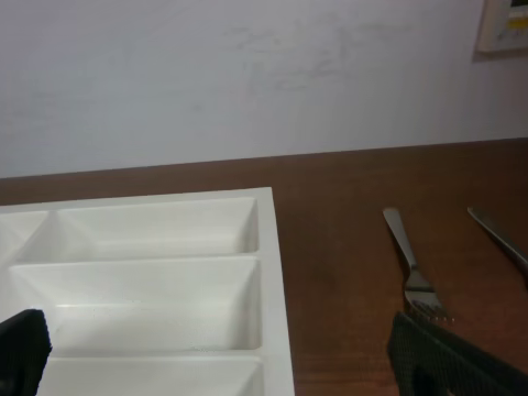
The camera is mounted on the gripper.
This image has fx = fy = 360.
<question>How far does the hand need to go straight ahead to be even with the metal handle located at (x=527, y=265)? Round it. Reply in plain English.</question>
<answer>The metal handle located at (x=527, y=265) is 20 centimeters ahead.</answer>
<question>How far should the hand move laterally to line up with the metal handle located at (x=527, y=265)? Round it. Reply in plain English.</question>
<answer>It comes to 29 centimeters to the right.</answer>
